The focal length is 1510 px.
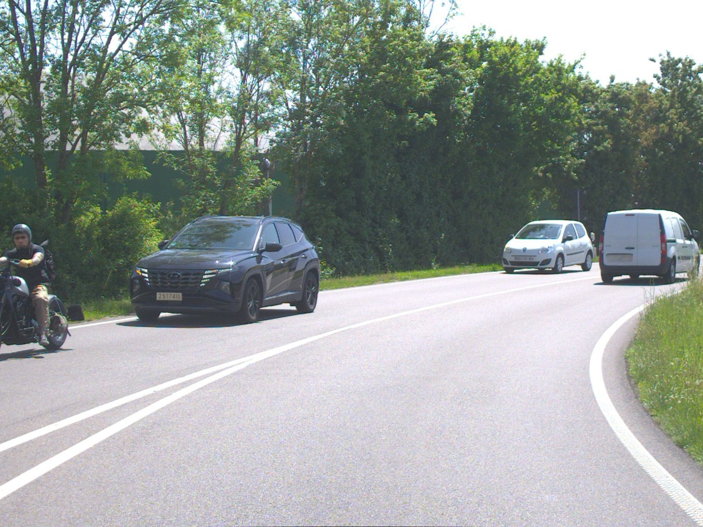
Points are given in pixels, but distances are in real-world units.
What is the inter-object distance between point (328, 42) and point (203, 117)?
5.82 m

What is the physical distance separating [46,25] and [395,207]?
51.8ft

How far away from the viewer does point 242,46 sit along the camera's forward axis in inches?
1406

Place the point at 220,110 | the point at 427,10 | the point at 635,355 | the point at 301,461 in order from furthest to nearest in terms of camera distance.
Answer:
the point at 427,10 > the point at 220,110 > the point at 635,355 > the point at 301,461

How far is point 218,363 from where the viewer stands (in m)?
16.2

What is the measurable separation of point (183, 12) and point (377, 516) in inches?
915

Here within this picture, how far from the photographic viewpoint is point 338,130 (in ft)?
131

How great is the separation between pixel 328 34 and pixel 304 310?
53.6 ft

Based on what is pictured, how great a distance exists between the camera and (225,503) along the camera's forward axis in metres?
8.32

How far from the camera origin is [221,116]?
35500mm

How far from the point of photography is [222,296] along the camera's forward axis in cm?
2216

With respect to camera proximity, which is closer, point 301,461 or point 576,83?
point 301,461

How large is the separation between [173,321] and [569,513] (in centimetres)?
1493

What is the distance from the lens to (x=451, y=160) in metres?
45.2

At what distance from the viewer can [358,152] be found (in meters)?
40.6

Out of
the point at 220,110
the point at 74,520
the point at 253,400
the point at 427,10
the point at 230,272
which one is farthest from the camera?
the point at 427,10

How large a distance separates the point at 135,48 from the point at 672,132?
3637cm

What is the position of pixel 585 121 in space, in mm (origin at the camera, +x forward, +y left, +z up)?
(51795, -8046, 4838)

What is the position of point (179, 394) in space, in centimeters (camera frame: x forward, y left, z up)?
(1328, 152, -115)

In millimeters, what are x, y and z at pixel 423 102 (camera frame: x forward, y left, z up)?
(43672, -2089, 4660)

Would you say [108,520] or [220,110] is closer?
[108,520]

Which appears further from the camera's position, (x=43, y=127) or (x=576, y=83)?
(x=576, y=83)

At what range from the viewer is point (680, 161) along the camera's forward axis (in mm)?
61798
